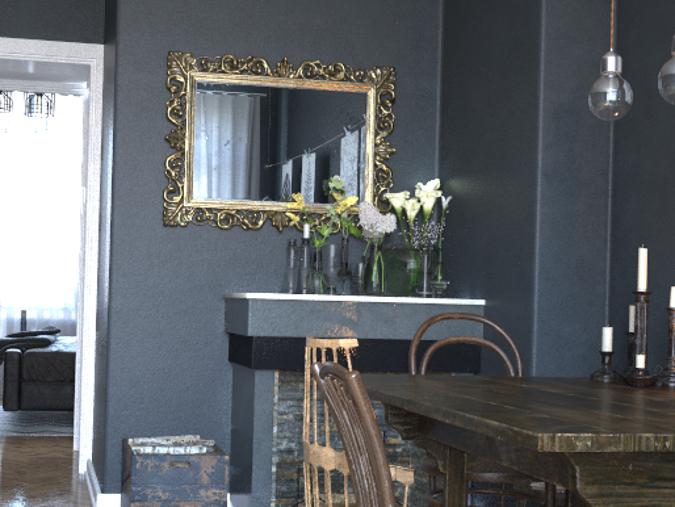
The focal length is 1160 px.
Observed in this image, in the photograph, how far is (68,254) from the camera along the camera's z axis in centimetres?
1052

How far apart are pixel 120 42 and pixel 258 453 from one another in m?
1.90

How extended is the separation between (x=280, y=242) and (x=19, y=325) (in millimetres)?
5867

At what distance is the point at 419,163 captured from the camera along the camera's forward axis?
5.42m

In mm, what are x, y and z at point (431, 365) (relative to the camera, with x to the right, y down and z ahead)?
(384, 461, 4787)

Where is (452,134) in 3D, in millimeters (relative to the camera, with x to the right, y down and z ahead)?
(514, -532, 5288)

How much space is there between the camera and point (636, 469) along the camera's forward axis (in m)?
2.24

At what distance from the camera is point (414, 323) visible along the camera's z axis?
4.75m

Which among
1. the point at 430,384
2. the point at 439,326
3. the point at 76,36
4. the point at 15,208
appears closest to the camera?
the point at 430,384

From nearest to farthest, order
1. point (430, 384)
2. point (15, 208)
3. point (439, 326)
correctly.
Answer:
point (430, 384), point (439, 326), point (15, 208)

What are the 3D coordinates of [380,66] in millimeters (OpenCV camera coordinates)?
(193, -856, 5390)

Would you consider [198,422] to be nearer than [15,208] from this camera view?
Yes

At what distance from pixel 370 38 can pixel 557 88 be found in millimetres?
1241

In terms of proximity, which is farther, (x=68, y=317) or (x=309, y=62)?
(x=68, y=317)

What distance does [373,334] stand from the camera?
15.5 ft

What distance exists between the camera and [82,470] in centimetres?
607

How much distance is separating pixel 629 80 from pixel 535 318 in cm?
94

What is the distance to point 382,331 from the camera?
4.72 metres

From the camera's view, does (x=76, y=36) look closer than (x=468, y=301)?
No

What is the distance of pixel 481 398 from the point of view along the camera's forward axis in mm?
2741

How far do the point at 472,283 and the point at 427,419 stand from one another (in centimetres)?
172

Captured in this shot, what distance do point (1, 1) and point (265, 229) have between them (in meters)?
2.06

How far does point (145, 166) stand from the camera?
510 cm
